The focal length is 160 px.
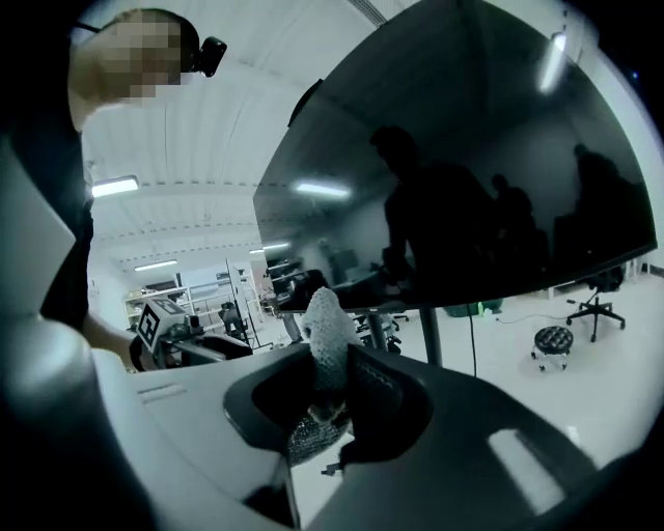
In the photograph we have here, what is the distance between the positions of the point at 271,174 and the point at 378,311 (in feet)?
2.354

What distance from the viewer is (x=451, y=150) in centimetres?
18.5

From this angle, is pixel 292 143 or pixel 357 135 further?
pixel 292 143

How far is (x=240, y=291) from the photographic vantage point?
210.4 centimetres

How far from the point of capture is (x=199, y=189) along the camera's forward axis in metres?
1.836

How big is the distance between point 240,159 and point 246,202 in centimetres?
108.7

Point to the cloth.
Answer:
[327, 328]

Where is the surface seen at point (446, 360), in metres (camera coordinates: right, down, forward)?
(1.170, 0.975, 1.273)

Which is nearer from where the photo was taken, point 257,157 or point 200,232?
point 257,157

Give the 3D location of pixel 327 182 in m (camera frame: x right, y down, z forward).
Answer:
(-0.017, -0.232, 0.399)

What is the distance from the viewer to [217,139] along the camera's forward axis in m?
1.254

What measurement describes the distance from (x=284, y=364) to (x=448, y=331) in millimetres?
2474

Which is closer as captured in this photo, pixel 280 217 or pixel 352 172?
pixel 352 172

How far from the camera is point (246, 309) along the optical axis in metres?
2.105

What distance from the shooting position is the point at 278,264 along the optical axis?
717 millimetres

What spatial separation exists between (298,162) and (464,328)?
2.491 m

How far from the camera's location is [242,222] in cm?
332.7

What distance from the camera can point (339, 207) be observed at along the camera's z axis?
38.6cm
